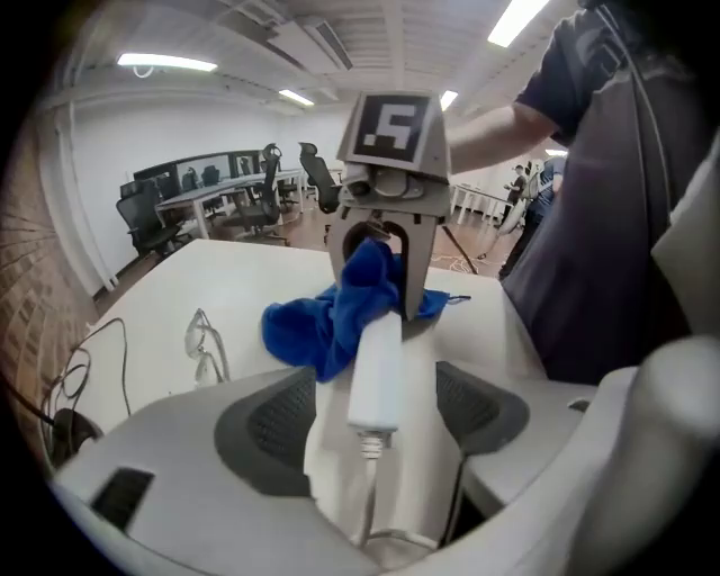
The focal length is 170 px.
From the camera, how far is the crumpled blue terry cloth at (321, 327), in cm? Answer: 17.1 cm.
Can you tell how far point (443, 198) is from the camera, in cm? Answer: 12.2 cm.
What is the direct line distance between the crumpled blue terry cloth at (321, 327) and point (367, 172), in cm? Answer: 15.2 cm.
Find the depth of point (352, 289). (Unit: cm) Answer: 13.3 cm.
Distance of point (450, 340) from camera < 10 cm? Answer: No.
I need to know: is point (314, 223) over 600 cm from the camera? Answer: No.
